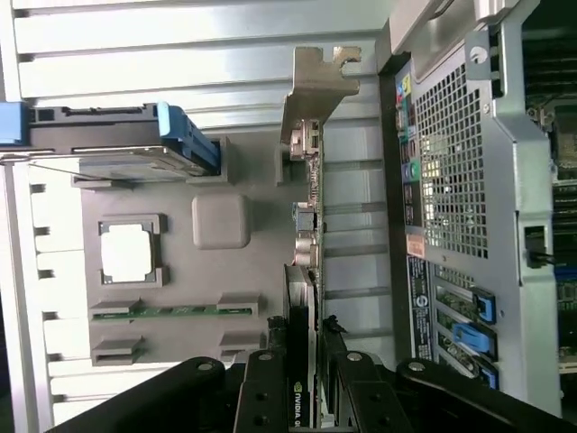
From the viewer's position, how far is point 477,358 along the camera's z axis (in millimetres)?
206

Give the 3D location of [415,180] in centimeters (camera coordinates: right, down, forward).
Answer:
(10.4, -3.2, 28.8)

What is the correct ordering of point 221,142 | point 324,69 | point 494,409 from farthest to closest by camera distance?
1. point 221,142
2. point 324,69
3. point 494,409

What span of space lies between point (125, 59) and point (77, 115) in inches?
7.42

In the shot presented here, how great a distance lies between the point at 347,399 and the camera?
3.36 inches

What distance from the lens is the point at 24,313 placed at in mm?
338

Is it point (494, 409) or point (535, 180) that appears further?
point (535, 180)

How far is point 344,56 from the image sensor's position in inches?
4.61

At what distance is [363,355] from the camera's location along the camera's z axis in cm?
10.7

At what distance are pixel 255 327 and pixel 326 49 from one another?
0.871 feet

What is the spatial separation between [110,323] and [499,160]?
0.309 metres

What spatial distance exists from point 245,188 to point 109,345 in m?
0.185

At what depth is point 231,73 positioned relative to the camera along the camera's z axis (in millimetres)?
328

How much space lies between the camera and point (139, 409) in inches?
3.10

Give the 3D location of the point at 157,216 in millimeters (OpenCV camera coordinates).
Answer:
(-117, -4, 317)

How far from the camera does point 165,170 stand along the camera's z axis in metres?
0.248

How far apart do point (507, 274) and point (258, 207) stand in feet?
0.679

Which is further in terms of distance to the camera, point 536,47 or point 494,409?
point 536,47

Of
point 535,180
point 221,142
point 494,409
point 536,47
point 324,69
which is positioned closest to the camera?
point 494,409

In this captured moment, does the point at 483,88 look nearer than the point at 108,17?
Yes

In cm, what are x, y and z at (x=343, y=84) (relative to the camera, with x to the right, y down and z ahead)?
(1.8, -4.5, 11.6)

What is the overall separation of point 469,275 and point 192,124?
0.188 m

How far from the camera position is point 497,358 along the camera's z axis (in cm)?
18.8
